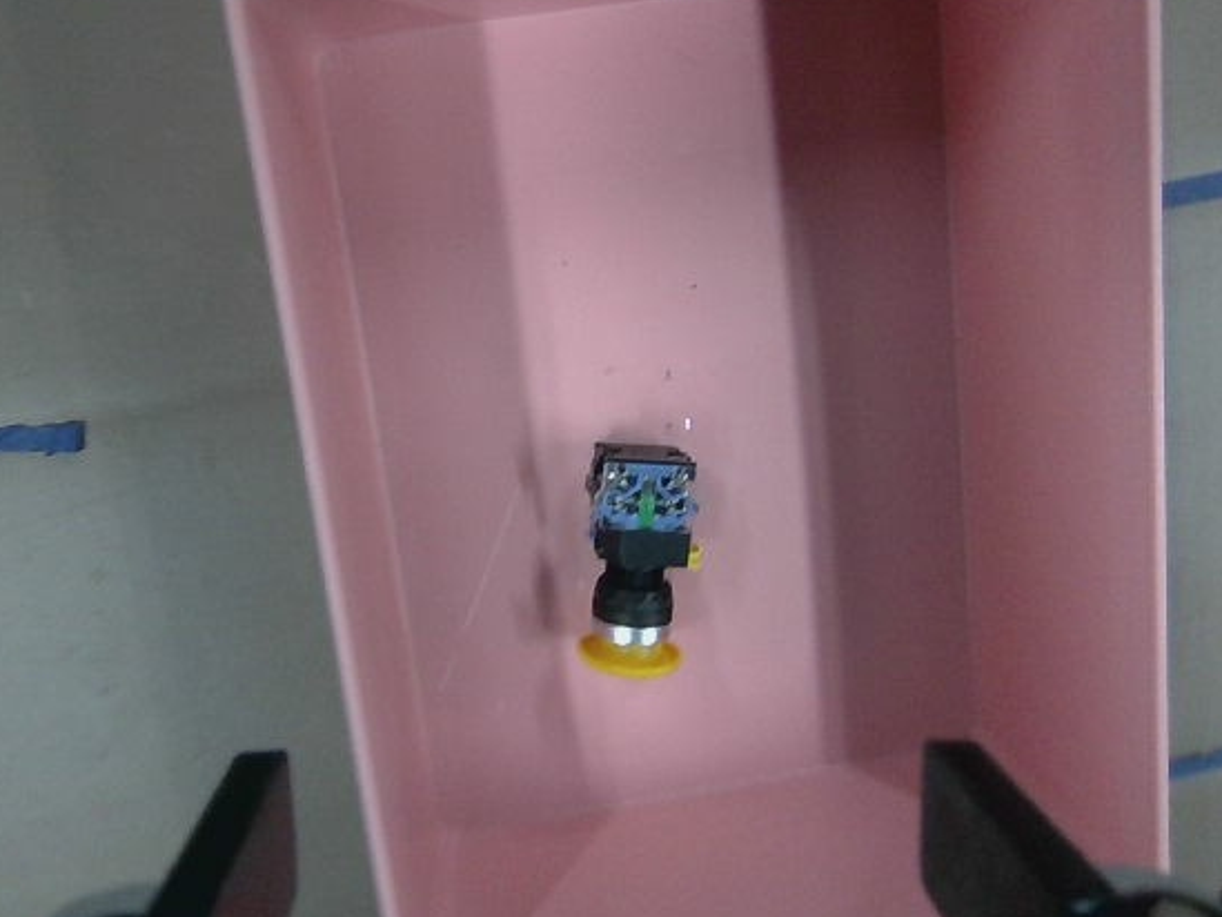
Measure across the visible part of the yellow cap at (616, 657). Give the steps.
Real size: about 3.5 cm
Edge pixels: (582, 653), (680, 665)
Size in the image = sqrt((680 - 582)^2 + (665 - 653)^2) = 99 px
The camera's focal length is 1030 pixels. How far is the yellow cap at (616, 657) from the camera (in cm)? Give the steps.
Distance = focal length * real size / size in the image = 1030 * 3.5 / 99 = 36.4 cm
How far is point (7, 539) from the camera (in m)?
0.373
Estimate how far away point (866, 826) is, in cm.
38.8
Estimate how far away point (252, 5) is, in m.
0.262
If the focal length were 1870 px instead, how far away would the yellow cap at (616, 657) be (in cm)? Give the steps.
Distance = focal length * real size / size in the image = 1870 * 3.5 / 99 = 66.1 cm
